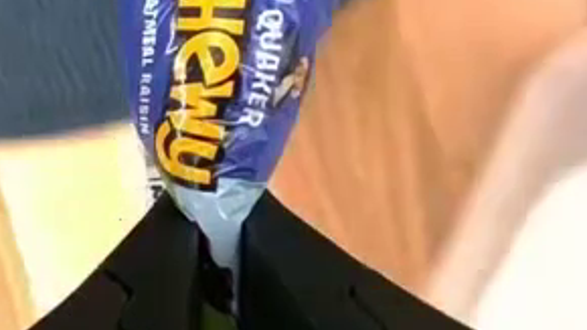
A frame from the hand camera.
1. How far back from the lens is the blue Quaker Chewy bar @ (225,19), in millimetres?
87 millimetres.
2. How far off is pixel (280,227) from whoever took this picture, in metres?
0.090 metres.
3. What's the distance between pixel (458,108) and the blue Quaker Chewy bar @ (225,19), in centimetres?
11.4 centimetres.
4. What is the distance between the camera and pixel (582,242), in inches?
7.7 inches.
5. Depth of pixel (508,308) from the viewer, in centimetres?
20.2 centimetres.
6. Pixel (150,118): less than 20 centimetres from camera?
Yes.
